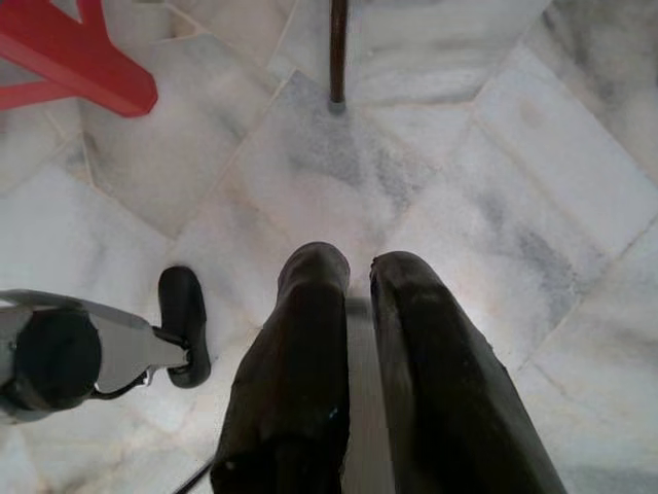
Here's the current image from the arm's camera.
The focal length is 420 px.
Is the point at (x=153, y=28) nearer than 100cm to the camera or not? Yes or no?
yes
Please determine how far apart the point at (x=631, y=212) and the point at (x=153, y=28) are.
That's roughly 77.9cm.
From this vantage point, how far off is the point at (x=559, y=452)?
About 62.5cm from the camera.
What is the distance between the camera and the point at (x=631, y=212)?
The camera is 60.4cm from the point at (x=631, y=212).
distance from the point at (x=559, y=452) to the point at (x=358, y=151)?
My estimate is 54.8cm.
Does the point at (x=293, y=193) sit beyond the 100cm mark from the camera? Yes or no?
no
